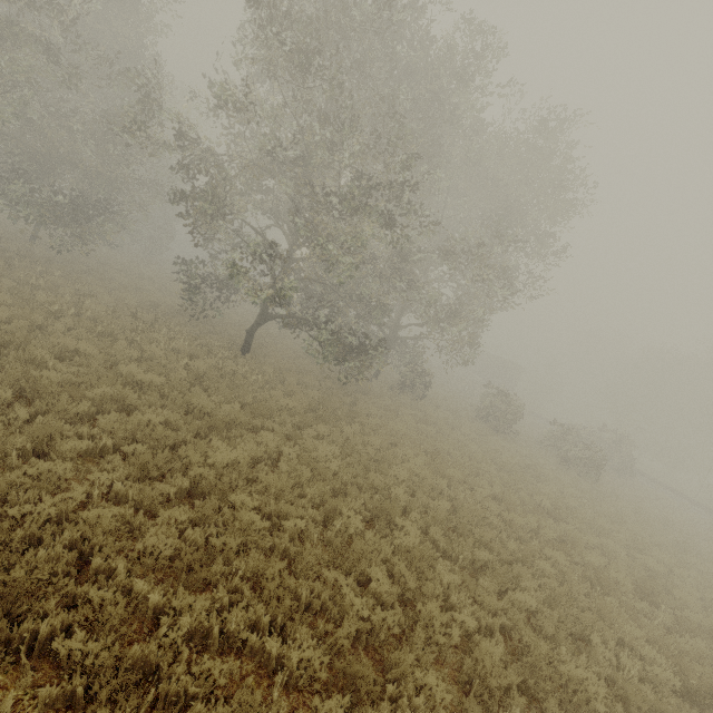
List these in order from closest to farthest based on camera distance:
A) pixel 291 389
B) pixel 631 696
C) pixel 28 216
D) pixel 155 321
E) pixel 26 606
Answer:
pixel 26 606, pixel 631 696, pixel 291 389, pixel 155 321, pixel 28 216

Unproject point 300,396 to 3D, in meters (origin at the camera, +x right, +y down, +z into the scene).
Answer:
(-2.06, 1.45, 13.03)

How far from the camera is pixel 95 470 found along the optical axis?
21.0ft

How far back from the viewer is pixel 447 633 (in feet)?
20.3

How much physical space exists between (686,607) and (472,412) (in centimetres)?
1812

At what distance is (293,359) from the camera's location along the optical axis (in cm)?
2058

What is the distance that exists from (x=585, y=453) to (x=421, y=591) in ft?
67.1

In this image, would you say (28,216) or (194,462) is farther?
(28,216)

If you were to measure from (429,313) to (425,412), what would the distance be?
644cm

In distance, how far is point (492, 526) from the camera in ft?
33.0

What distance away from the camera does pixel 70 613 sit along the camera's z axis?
4059mm

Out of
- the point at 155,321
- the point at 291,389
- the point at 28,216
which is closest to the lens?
the point at 291,389

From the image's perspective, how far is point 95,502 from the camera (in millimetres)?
5652

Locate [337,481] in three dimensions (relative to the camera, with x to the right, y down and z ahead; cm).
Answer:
(-49, 316, 900)

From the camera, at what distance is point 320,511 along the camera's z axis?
773 cm

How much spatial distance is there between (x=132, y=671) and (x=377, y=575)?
12.3 ft

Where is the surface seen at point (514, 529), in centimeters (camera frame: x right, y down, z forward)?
(472, 518, 1066)

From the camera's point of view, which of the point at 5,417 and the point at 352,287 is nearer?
the point at 5,417

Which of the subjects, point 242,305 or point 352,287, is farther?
point 242,305

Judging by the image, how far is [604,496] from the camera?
18344 mm
